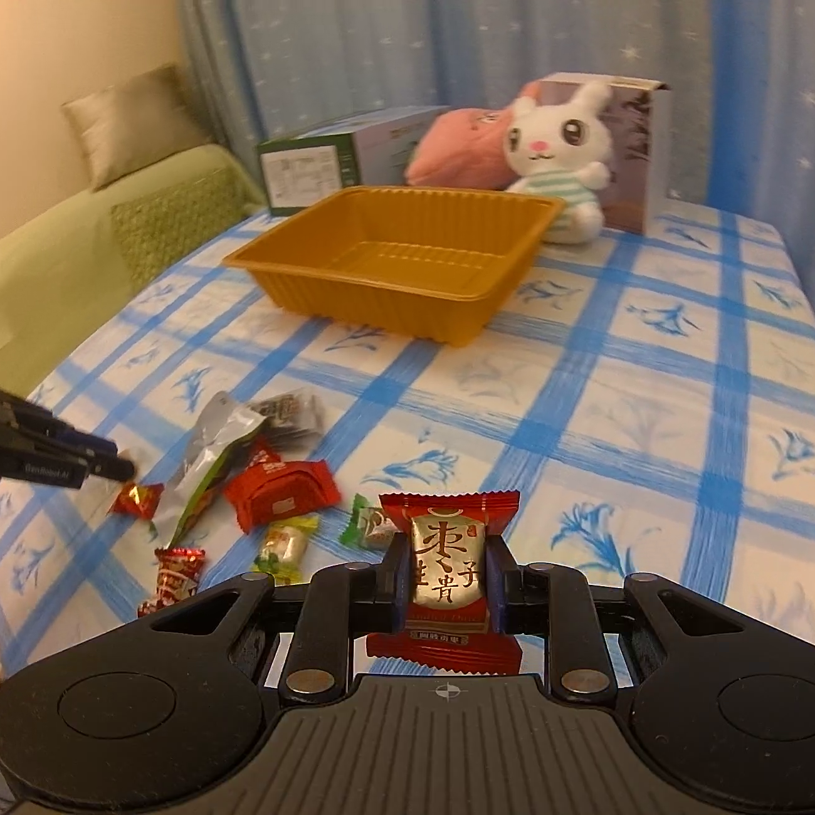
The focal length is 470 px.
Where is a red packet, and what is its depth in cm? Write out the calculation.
Pixel: (285, 493)
Endpoints: (272, 462), (289, 517)
Apparent size = √((289 − 272)² + (517 − 462)²) = 58 px
True size ≈ 3.3 cm
Depth = focal length × true size ÷ apparent size = 470 × 3.3 ÷ 58 = 26.7 cm
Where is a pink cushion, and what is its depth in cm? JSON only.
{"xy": [461, 150], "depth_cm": 52.2}
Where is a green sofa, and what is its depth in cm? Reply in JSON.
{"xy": [73, 264], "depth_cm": 97.6}
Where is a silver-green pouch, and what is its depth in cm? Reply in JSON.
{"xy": [217, 452], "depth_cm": 27.1}
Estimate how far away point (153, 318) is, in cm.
48.3
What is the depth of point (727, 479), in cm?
24.9
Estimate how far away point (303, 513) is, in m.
0.26
